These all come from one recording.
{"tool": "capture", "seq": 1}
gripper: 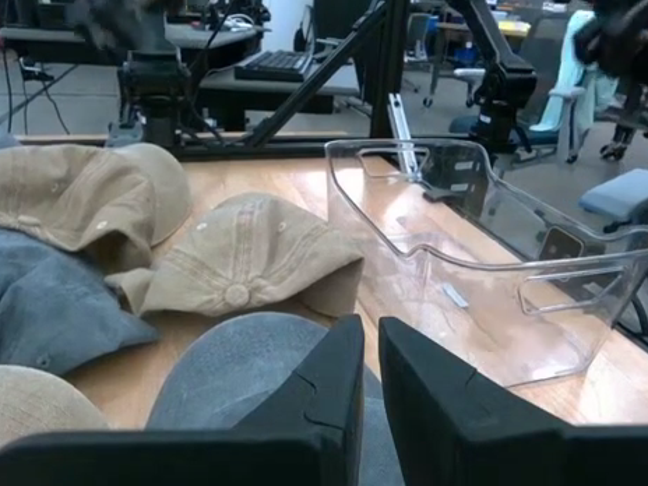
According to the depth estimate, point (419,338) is four inches from the camera.
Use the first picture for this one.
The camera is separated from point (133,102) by twenty-six inches.
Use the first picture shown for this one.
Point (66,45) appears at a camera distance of forty inches.
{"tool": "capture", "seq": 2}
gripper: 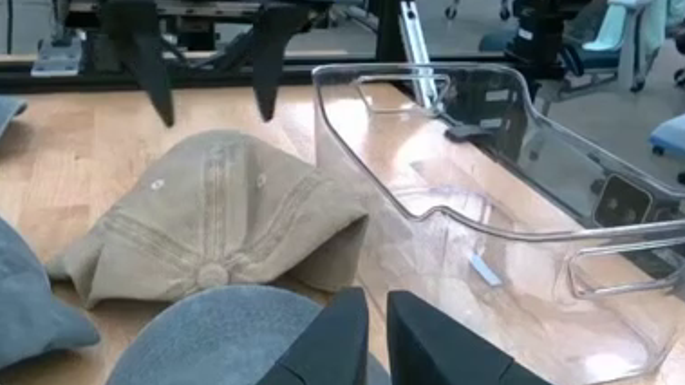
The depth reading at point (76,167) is twenty inches.
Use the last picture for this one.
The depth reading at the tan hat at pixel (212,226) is fourteen inches.
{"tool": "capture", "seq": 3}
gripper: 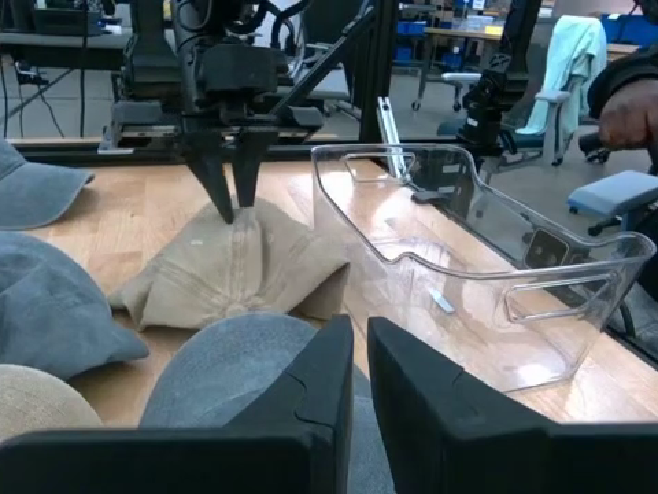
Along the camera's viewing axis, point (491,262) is nineteen inches out.
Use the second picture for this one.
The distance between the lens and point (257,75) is sixteen inches.
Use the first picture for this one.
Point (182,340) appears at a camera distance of fourteen inches.
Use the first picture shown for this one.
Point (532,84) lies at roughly thirty-two inches from the camera.
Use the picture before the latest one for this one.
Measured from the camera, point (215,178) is fourteen inches away.
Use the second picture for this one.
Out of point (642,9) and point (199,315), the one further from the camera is point (642,9).
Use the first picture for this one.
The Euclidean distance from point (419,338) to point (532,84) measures thirty-four inches.
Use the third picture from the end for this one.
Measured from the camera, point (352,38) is twenty-eight inches away.
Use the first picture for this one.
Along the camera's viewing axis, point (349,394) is three inches out.
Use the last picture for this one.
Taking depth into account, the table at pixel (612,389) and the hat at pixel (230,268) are twelve inches apart.
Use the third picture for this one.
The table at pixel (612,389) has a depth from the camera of thirteen inches.
